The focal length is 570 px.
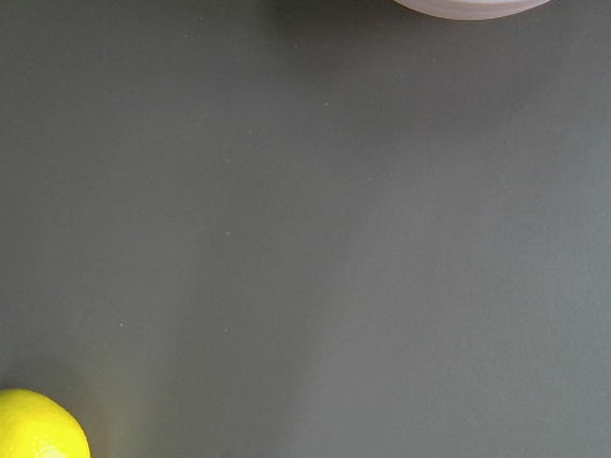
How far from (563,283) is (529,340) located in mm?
43

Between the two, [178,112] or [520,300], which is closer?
[520,300]

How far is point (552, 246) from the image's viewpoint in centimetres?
36.3

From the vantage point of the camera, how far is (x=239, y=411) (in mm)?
380

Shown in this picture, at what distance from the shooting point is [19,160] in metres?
0.402

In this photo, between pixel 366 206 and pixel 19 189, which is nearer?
pixel 366 206

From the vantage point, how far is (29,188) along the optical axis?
0.401 m

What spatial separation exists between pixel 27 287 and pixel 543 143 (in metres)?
0.356

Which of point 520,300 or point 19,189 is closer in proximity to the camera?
point 520,300

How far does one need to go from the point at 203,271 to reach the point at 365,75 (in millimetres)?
168

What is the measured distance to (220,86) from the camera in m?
0.390

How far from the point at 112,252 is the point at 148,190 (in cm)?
4.8

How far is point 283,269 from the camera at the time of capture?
38.1 centimetres

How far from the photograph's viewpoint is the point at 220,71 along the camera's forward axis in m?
0.390

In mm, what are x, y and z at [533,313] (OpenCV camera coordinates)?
(147, 54, 362)

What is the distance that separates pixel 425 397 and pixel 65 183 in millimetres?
280

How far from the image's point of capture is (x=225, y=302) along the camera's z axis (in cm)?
38.4

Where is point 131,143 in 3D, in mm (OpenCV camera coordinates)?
(-117, -57, 395)

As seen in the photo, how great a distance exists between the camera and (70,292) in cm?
39.5

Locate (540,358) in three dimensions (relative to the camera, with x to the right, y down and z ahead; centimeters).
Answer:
(15.2, 8.3, 36.1)

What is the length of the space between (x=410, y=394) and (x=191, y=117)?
233mm
